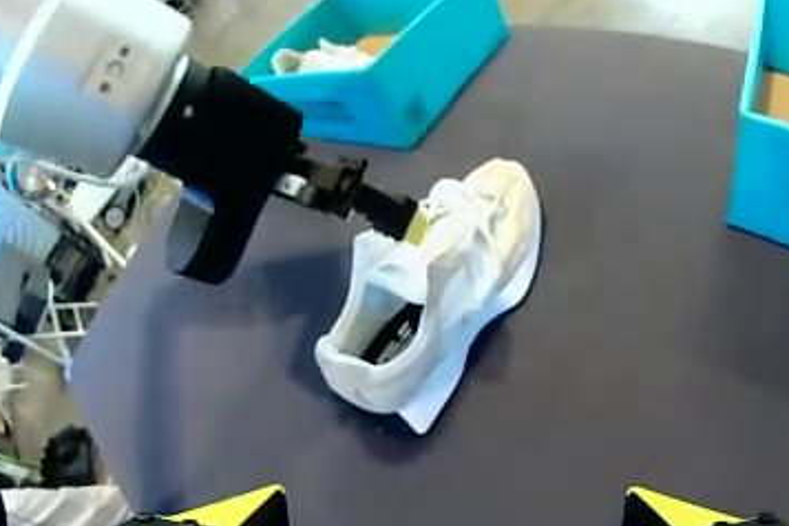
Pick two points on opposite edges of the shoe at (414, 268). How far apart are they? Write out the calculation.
Physical size ~ 13.0 cm
Endpoints: (365, 233), (487, 321)
Size in pixels = sqrt((487 - 365)**2 + (321 - 233)**2) = 150 px
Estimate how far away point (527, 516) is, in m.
0.352
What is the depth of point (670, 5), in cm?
178.7
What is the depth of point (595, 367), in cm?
38.7
